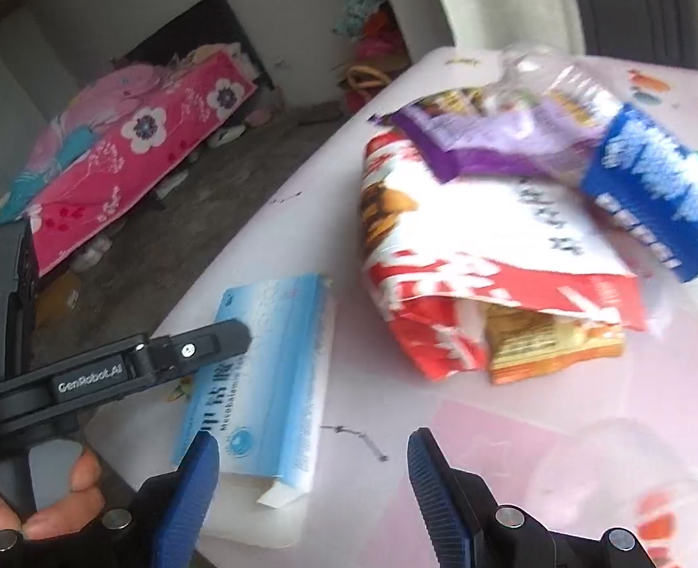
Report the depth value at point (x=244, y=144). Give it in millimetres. Around 2052 millimetres.
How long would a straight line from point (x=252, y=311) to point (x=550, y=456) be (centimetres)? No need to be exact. Around 21 centimetres.
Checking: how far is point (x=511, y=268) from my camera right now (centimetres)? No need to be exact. Around 16 centimetres.
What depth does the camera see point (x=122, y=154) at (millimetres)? Around 1643 millimetres.
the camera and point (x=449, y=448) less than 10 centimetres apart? Nope.
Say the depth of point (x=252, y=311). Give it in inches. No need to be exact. Around 11 inches.
